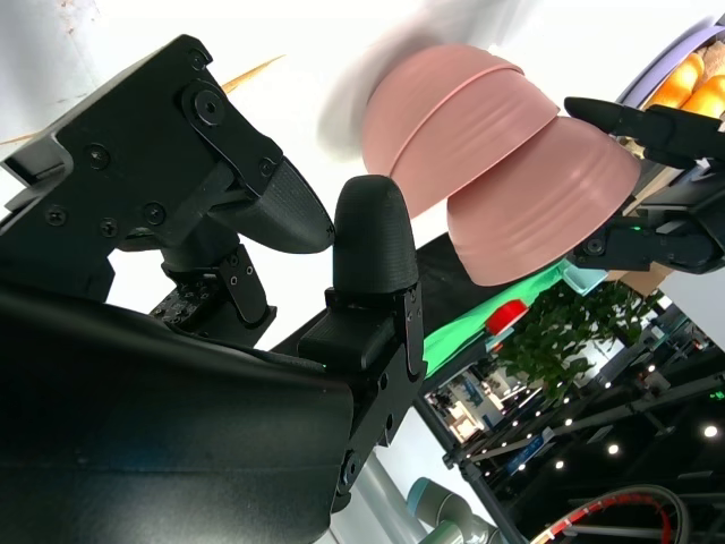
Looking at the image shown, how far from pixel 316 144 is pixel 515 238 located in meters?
0.141

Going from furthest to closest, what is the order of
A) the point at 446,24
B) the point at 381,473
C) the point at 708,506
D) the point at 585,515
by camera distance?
the point at 585,515
the point at 708,506
the point at 381,473
the point at 446,24

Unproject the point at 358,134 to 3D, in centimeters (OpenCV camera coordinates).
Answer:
(-0.5, -10.0, 31.7)

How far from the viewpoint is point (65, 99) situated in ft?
0.545

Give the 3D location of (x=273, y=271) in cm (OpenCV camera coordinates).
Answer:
(-8.2, -0.3, 39.8)

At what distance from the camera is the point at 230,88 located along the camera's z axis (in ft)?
0.700

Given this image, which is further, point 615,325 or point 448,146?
point 615,325

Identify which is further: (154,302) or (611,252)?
(154,302)

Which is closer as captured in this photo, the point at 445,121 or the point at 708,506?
the point at 445,121

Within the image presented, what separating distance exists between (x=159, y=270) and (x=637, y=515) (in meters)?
4.861

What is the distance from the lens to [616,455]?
4582 millimetres

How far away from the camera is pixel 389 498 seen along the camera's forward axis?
2.320 m

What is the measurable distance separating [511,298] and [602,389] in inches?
192.48

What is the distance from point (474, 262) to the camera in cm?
28.7

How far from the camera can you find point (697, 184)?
0.256 m

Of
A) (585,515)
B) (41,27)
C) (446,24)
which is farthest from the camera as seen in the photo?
(585,515)

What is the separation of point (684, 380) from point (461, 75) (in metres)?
5.960

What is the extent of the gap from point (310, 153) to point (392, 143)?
6.1cm

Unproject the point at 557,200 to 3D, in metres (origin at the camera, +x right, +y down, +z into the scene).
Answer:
(0.104, -0.040, 0.240)

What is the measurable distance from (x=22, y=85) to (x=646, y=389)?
6.024 meters

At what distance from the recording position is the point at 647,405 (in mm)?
4718

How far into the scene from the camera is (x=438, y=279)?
2.936 feet

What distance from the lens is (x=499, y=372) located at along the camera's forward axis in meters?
4.266
